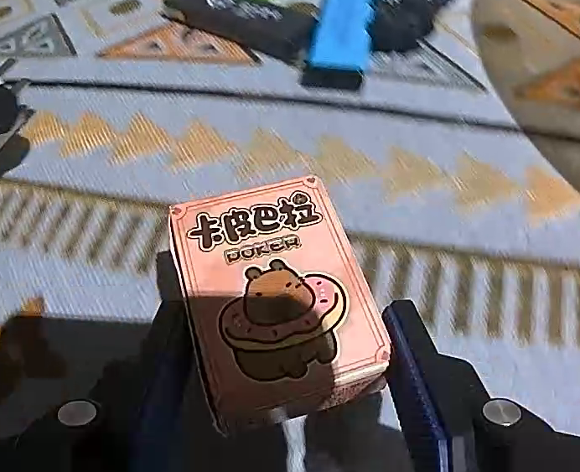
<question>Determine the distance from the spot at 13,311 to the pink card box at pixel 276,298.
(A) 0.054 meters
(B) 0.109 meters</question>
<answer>(B) 0.109 meters</answer>
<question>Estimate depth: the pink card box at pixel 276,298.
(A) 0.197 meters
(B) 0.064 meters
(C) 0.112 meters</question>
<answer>(C) 0.112 meters</answer>
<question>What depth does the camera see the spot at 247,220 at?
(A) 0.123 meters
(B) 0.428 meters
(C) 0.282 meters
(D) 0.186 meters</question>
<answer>(A) 0.123 meters</answer>
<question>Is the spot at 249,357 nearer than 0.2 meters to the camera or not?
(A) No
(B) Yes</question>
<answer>(B) Yes</answer>
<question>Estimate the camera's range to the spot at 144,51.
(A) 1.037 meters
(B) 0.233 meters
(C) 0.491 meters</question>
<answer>(B) 0.233 meters</answer>
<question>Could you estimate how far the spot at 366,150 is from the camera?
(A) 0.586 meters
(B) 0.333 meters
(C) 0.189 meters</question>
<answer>(C) 0.189 meters</answer>
